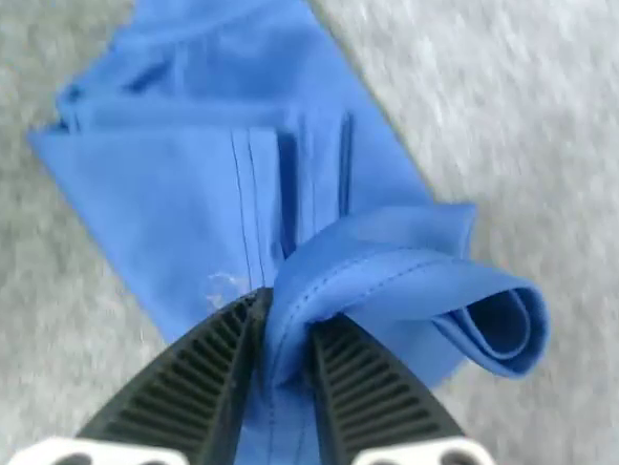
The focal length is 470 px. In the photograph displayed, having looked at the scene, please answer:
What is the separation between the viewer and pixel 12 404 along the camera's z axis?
0.682ft

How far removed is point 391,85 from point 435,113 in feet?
0.08

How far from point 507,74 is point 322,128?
87 millimetres

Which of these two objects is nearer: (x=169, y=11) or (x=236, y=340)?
(x=236, y=340)

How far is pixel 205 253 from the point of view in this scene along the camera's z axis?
0.633 feet

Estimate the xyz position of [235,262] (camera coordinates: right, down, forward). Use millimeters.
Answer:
(-30, 12, 194)

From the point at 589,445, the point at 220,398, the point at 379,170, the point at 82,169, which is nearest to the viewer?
the point at 220,398

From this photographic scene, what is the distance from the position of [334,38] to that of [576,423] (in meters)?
0.22

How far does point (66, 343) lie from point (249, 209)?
0.10 meters

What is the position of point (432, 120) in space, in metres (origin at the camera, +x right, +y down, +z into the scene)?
(0.054, -0.050, 0.207)

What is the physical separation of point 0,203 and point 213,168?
0.09 m

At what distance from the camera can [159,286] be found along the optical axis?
7.59 inches

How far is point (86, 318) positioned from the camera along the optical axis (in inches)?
8.09

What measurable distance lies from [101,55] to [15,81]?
0.04m

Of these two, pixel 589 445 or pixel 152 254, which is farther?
pixel 589 445

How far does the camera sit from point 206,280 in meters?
0.20

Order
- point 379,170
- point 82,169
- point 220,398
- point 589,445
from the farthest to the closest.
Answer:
1. point 589,445
2. point 379,170
3. point 82,169
4. point 220,398

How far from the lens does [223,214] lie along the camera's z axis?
190 mm

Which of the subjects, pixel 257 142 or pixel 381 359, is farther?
pixel 257 142

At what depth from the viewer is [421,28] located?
20.1cm

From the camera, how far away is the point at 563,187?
218mm

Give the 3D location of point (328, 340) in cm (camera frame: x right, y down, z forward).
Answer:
(0.5, 2.6, 11.3)

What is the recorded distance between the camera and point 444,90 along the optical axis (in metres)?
0.21
